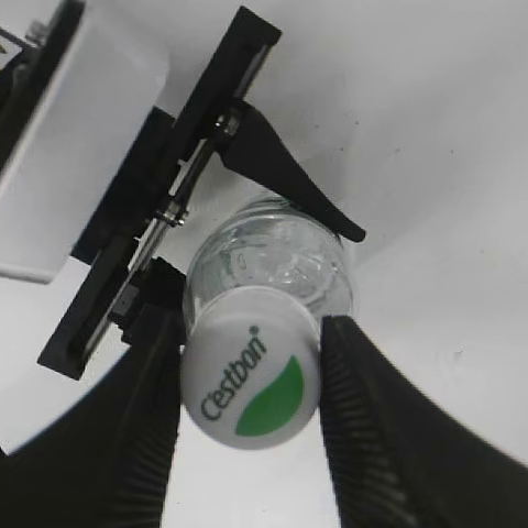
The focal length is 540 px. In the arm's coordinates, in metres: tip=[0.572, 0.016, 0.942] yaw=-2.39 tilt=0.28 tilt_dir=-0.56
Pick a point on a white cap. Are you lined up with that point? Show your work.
White cap: pixel (251, 376)
Going straight down, the gripper lands at: (252, 357)
Offset right in the image ≈ 0.000 m
Offset up in the image ≈ 0.000 m
Image right, in the arm's axes = (cos(yaw), sin(yaw)) = (cos(-2.39), sin(-2.39)) = (-0.731, -0.683)
Image up, in the arm's axes = (-sin(yaw), cos(yaw)) = (0.683, -0.731)
Move = offset right × image right + offset up × image up = 0.000 × (-0.731, -0.683) + 0.000 × (0.683, -0.731) = (0.000, 0.000) m
Goal = tip + move = (0.572, 0.016) + (0.000, 0.000) = (0.572, 0.016) m
Distance to move = √(0.000² + 0.000²) = 0.000 m
Lined up (within 0.02 m)? 0.000 < 0.02, so yes
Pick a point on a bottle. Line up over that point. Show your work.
Bottle: pixel (268, 274)
Going straight down, the gripper lands at: (252, 357)
Offset right in the image ≈ 0.002 m
Offset up in the image ≈ 0.010 m
Image right, in the arm's axes = (cos(yaw), sin(yaw)) = (cos(-2.39), sin(-2.39)) = (-0.731, -0.683)
Image up, in the arm's axes = (-sin(yaw), cos(yaw)) = (0.683, -0.731)
Move = offset right × image right + offset up × image up = 0.002 × (-0.731, -0.683) + 0.010 × (0.683, -0.731) = (0.005, -0.009) m
Goal = tip + move = (0.572, 0.016) + (0.005, -0.009) = (0.577, 0.007) m
Distance to move = √(0.005² + (-0.009)²) = 0.010 m
Lined up before the move (within 0.02 m)? 0.010 < 0.02, so yes
